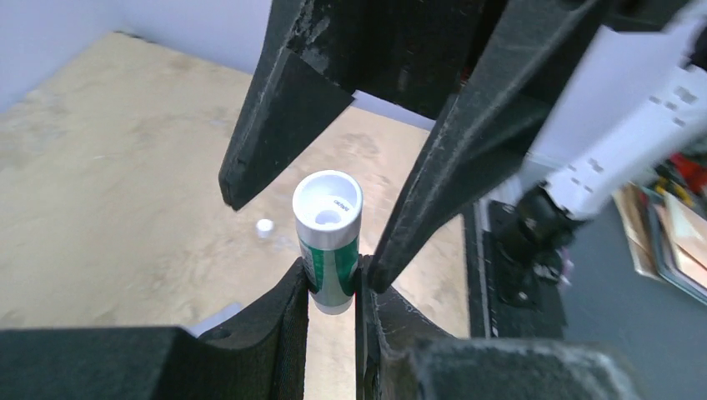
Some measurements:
In the depth comparison of the green-and-white glue stick at 328,237 and the surface at 498,217, the closer one is the green-and-white glue stick at 328,237.
The surface at 223,112 has a depth from the camera of 24.1 in.
The camera is separated from the surface at 87,105 by 21.4 in.
The surface at 158,225 lies at roughly 18.2 in from the camera.
From where the picture was taken, the surface at 298,312 is about 3.4 in away.
